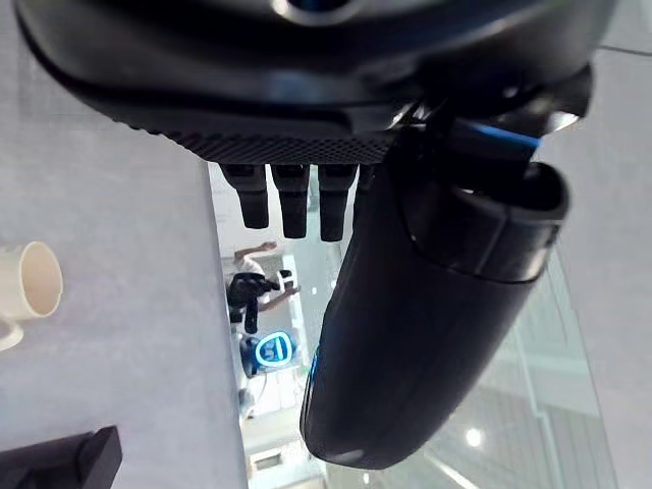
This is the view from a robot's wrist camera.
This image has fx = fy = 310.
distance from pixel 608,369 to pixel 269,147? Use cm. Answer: 82.7 cm
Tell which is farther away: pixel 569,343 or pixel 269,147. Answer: Pixel 569,343
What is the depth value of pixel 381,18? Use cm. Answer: 3.4 cm
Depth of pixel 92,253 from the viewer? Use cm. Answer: 43.9 cm
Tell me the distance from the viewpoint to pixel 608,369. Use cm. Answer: 62.3 cm
